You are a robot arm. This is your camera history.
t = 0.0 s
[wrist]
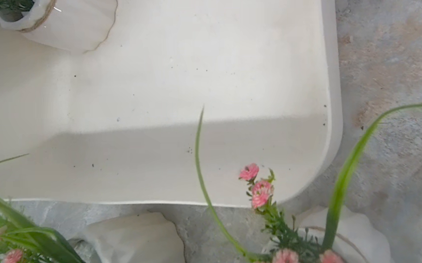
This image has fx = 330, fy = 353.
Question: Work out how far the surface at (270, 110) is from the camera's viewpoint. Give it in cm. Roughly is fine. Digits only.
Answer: 29

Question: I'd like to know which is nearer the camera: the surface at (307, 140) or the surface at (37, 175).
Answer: surface at (307, 140)

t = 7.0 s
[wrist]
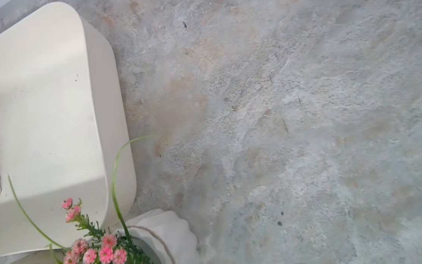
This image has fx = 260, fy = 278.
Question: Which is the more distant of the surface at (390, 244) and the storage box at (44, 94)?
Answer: storage box at (44, 94)

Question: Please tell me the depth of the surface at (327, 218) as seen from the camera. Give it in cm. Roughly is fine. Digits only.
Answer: 28

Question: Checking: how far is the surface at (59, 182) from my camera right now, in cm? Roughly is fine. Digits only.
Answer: 34

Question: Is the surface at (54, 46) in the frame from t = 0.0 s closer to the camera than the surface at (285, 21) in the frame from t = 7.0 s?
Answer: No

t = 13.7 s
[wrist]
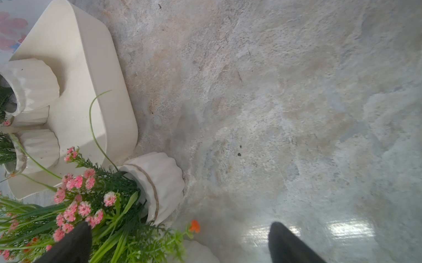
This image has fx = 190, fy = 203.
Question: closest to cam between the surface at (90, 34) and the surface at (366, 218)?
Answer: surface at (366, 218)

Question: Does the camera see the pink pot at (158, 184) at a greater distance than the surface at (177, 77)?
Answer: No

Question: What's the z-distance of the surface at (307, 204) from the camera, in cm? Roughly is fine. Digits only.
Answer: 24

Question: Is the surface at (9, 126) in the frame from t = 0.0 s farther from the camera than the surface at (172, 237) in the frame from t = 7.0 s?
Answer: Yes

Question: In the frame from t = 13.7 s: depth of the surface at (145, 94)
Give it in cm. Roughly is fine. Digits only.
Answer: 31

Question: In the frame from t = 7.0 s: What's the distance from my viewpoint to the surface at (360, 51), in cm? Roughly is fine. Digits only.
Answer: 28

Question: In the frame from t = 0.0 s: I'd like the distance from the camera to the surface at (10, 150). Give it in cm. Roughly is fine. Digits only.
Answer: 39

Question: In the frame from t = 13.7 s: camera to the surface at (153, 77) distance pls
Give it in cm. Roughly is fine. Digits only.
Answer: 30

